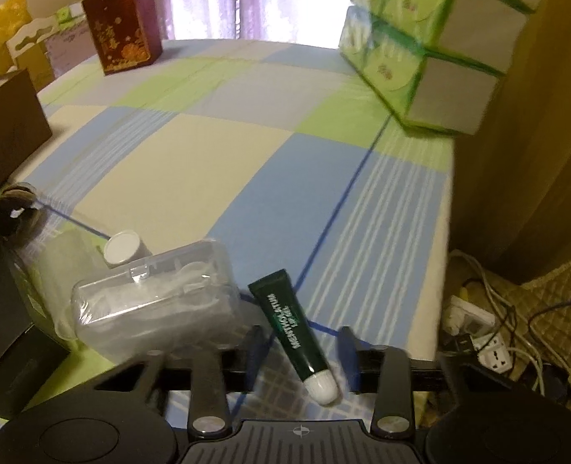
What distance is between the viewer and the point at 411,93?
26.1 cm

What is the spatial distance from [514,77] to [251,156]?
475mm

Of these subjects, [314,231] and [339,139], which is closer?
[314,231]

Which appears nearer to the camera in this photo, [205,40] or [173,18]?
[205,40]

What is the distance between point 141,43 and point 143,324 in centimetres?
51.7

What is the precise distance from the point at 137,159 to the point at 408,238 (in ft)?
0.868

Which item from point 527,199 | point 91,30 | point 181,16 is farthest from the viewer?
point 181,16

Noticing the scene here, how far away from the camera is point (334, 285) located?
0.636 feet

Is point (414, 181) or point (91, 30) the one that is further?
point (91, 30)

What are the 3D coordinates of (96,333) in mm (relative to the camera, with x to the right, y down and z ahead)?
(-96, 49, 131)

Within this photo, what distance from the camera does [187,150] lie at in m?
0.292

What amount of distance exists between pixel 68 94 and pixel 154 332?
1.861 ft

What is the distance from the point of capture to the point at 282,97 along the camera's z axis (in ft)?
1.154

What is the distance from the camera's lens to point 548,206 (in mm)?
485

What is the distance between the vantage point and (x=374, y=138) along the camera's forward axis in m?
0.292

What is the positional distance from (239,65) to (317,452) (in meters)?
0.492

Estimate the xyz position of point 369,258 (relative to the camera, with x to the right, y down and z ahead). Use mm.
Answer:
(56, 17, 206)

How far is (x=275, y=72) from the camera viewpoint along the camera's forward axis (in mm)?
404

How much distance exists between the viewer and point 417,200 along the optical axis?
0.238 metres

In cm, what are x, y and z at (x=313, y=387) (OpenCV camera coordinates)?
(1.4, 8.0, 14.8)

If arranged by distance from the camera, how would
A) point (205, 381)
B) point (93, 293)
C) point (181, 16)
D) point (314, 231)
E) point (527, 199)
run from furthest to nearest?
point (181, 16), point (527, 199), point (314, 231), point (93, 293), point (205, 381)

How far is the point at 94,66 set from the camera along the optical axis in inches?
21.39

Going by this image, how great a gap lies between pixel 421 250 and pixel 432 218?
0.036 m
